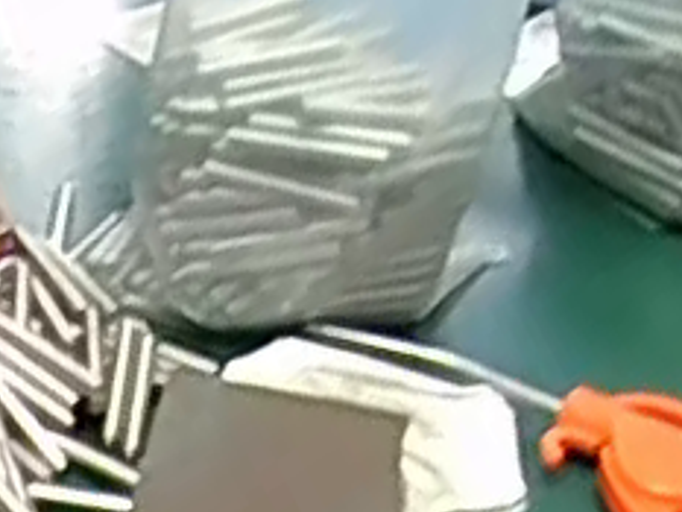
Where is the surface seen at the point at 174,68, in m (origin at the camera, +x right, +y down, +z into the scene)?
(-0.063, -0.070, 0.653)

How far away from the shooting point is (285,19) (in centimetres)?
68.4

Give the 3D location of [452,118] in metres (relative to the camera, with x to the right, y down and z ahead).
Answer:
(0.040, -0.050, 0.641)

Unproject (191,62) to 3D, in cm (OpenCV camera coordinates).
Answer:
(-5.5, -7.2, 64.8)

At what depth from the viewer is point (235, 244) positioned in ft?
2.094

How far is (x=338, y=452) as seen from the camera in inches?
20.69

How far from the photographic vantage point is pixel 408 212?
63.2 centimetres

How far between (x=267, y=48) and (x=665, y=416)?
19.6 centimetres

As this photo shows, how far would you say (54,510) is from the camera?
21.81 inches

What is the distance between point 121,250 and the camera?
2.214ft

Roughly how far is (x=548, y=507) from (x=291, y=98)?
0.552 ft

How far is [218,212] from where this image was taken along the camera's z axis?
637mm

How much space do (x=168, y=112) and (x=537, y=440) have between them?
17.7 cm

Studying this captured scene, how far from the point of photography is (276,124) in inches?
24.49

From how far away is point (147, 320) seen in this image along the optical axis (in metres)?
0.663

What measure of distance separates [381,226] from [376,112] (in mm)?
43
